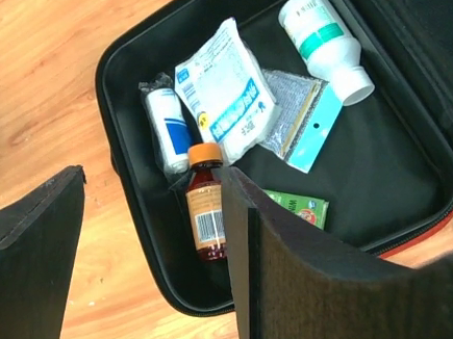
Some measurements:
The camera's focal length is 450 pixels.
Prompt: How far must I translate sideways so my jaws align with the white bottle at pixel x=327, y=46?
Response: Right: 13.3 centimeters.

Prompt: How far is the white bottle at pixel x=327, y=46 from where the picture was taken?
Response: Around 36.0 centimeters.

